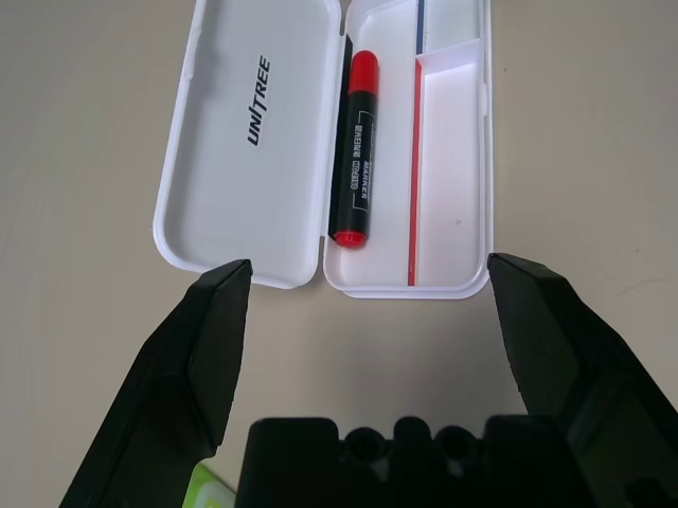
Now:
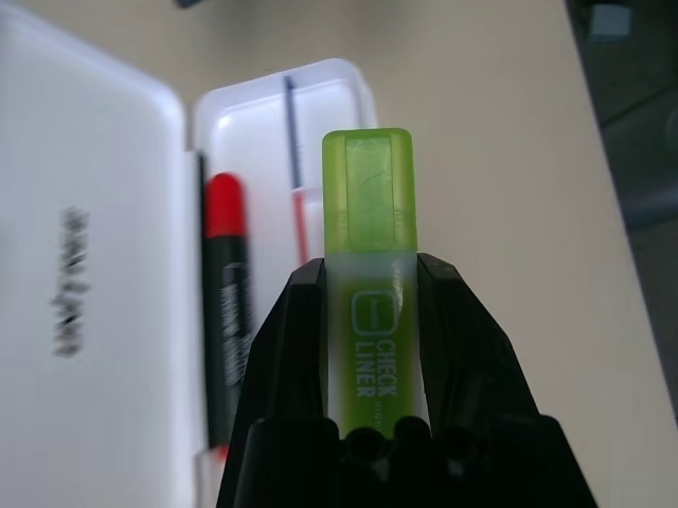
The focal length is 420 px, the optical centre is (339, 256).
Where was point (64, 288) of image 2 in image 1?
[256, 102]
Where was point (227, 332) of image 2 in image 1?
[355, 155]
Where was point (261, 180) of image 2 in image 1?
[391, 58]
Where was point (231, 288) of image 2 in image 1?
[360, 127]
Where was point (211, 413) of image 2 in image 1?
[335, 209]
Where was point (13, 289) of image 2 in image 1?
[230, 92]
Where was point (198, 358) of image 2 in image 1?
[330, 175]
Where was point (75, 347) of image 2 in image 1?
[258, 140]
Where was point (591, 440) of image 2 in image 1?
[636, 247]
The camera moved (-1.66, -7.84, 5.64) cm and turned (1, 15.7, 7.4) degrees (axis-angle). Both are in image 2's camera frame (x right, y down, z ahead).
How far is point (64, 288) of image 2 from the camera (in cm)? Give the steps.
In image 1: (256, 102)
Lens distortion: small
Without the rotation = (256, 102) rotated by (-1, -15.7, -7.4) degrees = (106, 115)
Disparity in y = 115 - 288 = -173 px
Pixels from centre = 115 - 256 = -141 px
Depth = (focal length × move down - pixels from centre × move ahead) / disparity = (420 × (-7.84) - (-141) × 5.64) / (-173) = (-3292.8 - (-795.24)) / (-173) = -2497.56 / (-173) = 14.4 cm
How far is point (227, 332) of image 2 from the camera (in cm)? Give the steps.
In image 1: (355, 155)
Lens distortion: small
Without the rotation = (355, 155) rotated by (-1, -15.7, -7.4) degrees = (225, 166)
Disparity in y = 166 - 332 = -166 px
Pixels from centre = 166 - 256 = -90 px
Depth = (focal length × move down - pixels from centre × move ahead) / disparity = (420 × (-7.84) - (-90) × 5.64) / (-166) = (-3292.8 - (-507.6)) / (-166) = -2785.2 / (-166) = 16.8 cm
